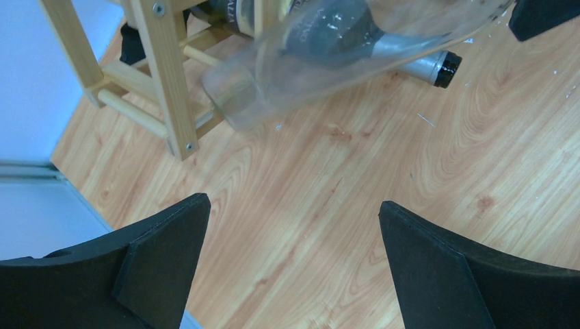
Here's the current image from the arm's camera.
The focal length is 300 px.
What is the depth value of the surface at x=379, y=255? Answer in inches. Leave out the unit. 13.1
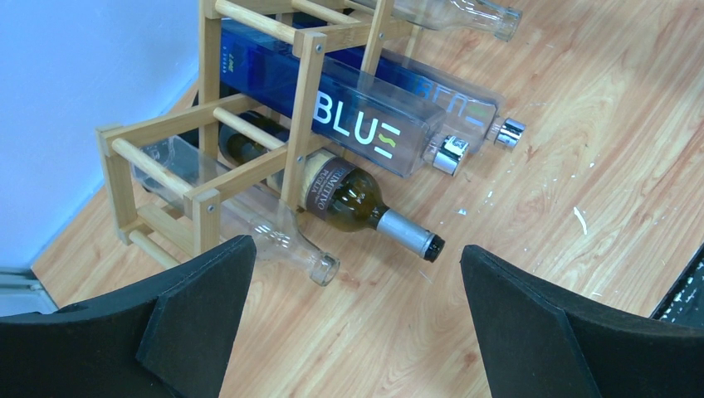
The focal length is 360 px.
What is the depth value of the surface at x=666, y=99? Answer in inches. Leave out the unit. 17.2
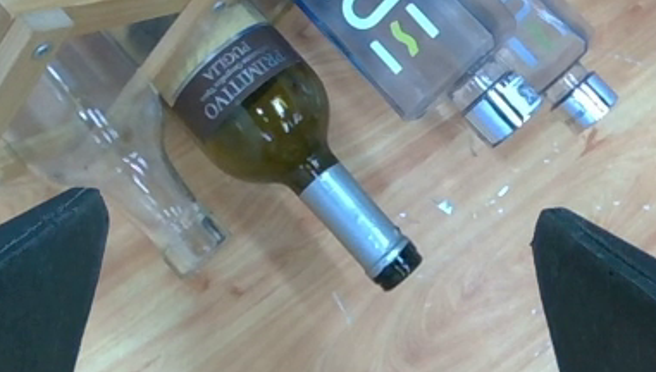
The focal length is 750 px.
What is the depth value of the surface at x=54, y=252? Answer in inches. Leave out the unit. 4.8
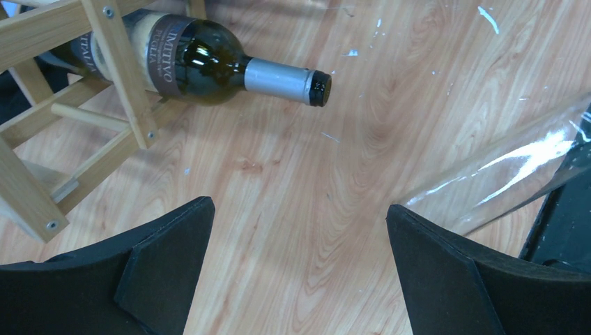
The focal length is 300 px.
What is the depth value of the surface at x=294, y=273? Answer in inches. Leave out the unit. 12.9
